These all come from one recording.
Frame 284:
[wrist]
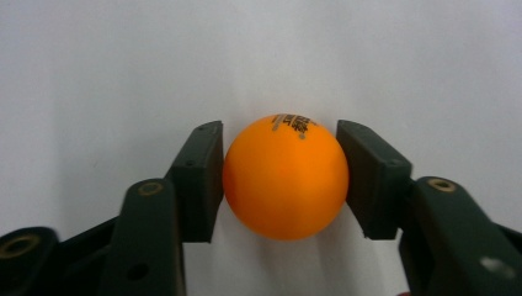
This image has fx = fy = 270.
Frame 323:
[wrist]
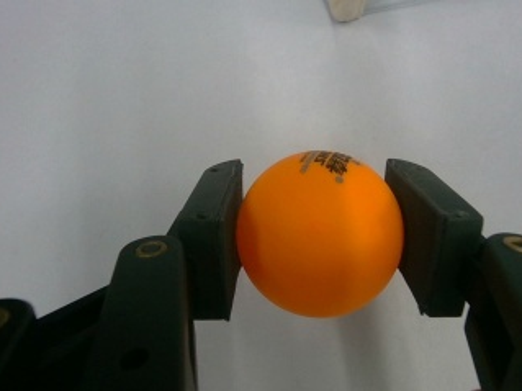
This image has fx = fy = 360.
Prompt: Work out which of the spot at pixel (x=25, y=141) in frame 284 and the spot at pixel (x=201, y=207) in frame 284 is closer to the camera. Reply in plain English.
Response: For the spot at pixel (x=25, y=141) in frame 284 versus the spot at pixel (x=201, y=207) in frame 284, closer to the camera is the spot at pixel (x=201, y=207) in frame 284.

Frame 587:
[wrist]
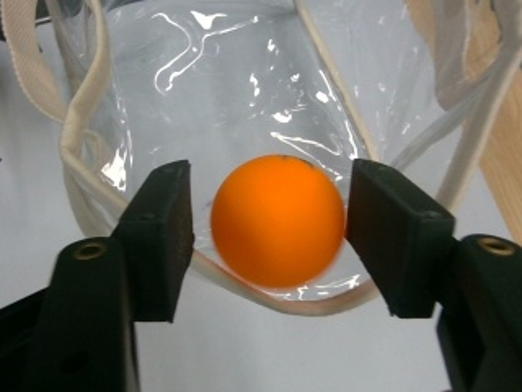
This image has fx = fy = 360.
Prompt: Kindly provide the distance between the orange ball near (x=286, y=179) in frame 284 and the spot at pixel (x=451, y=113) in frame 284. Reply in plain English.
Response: The orange ball near (x=286, y=179) in frame 284 and the spot at pixel (x=451, y=113) in frame 284 are 83mm apart.

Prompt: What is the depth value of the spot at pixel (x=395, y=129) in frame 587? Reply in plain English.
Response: The picture puts the spot at pixel (x=395, y=129) in frame 587 at a depth of 333mm.

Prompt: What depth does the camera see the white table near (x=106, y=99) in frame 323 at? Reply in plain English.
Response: Seen from the camera, the white table near (x=106, y=99) in frame 323 lies at a depth of 152mm.

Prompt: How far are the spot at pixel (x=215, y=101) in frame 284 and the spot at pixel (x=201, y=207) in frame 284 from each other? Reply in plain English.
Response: The segment joining the spot at pixel (x=215, y=101) in frame 284 and the spot at pixel (x=201, y=207) in frame 284 has a length of 53mm.

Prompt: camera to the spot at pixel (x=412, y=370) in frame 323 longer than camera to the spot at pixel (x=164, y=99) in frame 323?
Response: No

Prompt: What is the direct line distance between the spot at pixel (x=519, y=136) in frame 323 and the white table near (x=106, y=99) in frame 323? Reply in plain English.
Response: From the spot at pixel (x=519, y=136) in frame 323 to the white table near (x=106, y=99) in frame 323 it is 164mm.

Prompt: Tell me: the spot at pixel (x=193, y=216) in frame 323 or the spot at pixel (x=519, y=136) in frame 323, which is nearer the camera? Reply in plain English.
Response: In the depth comparison of the spot at pixel (x=193, y=216) in frame 323 and the spot at pixel (x=519, y=136) in frame 323, the closer one is the spot at pixel (x=193, y=216) in frame 323.

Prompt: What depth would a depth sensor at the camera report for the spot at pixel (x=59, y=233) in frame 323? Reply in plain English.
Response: Relative to the camera, the spot at pixel (x=59, y=233) in frame 323 sits at a depth of 145mm.

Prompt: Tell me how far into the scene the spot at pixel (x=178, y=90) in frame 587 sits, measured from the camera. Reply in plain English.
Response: From the lens, the spot at pixel (x=178, y=90) in frame 587 is about 343mm away.

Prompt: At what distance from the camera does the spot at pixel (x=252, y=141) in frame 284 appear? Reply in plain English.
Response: The z-distance from the camera to the spot at pixel (x=252, y=141) in frame 284 is 83mm.

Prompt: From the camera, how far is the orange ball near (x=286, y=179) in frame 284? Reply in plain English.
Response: The depth of the orange ball near (x=286, y=179) in frame 284 is 76mm.

